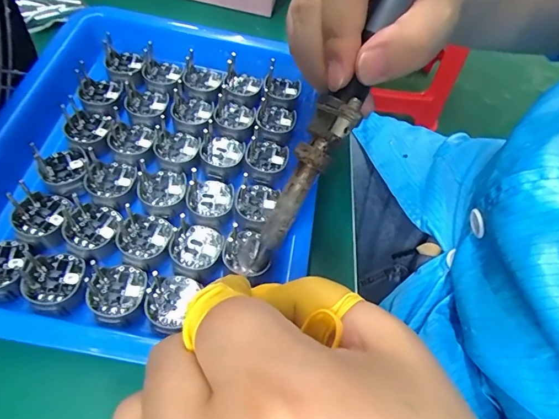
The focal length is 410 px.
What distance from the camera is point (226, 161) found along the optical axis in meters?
0.240

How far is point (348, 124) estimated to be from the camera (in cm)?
17.6

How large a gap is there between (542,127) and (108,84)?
28.5 cm

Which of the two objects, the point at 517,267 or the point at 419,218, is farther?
the point at 419,218

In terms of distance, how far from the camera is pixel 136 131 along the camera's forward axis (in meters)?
0.243

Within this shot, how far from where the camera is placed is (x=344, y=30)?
6.88 inches

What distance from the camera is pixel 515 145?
273 millimetres

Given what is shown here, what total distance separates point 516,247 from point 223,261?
0.157 meters

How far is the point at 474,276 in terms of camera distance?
26.8 centimetres

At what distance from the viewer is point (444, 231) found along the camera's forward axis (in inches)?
13.31

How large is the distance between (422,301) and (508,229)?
0.317 ft

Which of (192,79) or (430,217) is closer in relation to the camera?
(192,79)

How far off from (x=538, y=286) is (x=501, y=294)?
0.121 ft

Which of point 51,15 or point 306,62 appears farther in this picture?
point 51,15

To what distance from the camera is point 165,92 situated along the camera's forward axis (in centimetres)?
26.0

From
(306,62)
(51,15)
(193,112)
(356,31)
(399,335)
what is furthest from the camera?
(51,15)

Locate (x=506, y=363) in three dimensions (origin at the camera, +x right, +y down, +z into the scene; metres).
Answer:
(0.122, 0.083, 0.219)

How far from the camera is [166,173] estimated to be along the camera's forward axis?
0.231 m

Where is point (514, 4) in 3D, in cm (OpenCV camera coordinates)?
(15.0, -13.1, 25.9)

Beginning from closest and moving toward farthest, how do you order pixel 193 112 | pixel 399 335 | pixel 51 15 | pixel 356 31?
pixel 399 335
pixel 356 31
pixel 193 112
pixel 51 15

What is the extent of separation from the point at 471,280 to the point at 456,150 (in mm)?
188

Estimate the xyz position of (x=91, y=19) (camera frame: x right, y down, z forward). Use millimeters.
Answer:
(-125, -126, 269)

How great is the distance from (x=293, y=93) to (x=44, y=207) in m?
0.166
